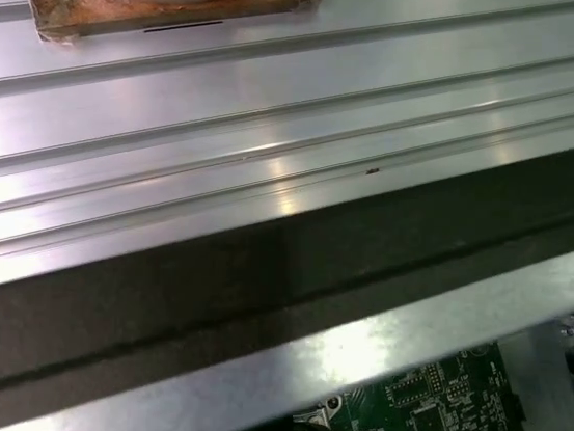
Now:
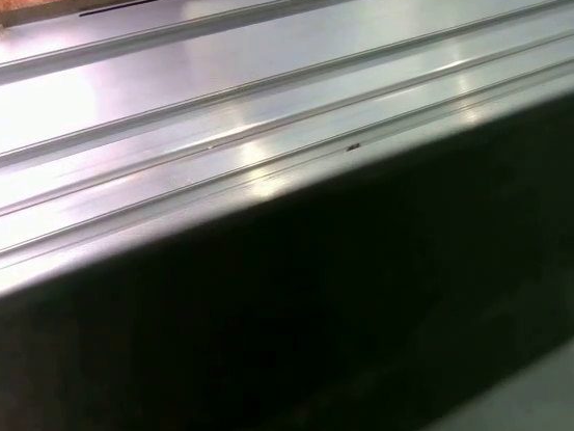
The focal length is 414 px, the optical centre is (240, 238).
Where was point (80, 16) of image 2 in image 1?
[144, 32]
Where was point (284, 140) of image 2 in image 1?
[311, 159]
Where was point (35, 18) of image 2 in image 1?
[105, 31]
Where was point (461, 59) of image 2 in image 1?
[497, 99]
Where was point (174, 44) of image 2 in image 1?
[222, 63]
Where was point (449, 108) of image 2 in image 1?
[474, 145]
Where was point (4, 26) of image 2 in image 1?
[80, 36]
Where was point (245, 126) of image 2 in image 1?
[277, 142]
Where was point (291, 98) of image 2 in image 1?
[322, 120]
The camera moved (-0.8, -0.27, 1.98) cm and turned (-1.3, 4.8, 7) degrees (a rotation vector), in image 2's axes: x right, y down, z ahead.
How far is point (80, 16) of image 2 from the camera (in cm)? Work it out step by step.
In image 1: (144, 32)
Lens distortion: small
With the camera's turn undone = (144, 32) rotated by (1.3, -4.8, -7) degrees = (79, 31)
Shift in y = 31 - 16 = 15 px
Pixels from centre = 31 - 238 = -207 px
Depth = (focal length * move down - pixels from centre * move ahead) / shift = (414 * (-0.27) - (-207) * 1.98) / 15 = (-111.78 - (-409.86)) / 15 = 298.08 / 15 = 19.9 cm
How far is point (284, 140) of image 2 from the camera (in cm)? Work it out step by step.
In image 1: (311, 159)
Lens distortion: small
With the camera's turn undone = (311, 159) rotated by (1.3, -4.8, -7) degrees = (265, 144)
Shift in x = 265 - 284 = -19 px
Pixels from centre = 265 - 240 = 25 px
Depth = (focal length * move right - pixels from centre * move ahead) / shift = (414 * (-0.8) - 25 * 1.98) / (-19) = (-331.2 - 49.5) / (-19) = -380.7 / (-19) = 20.0 cm
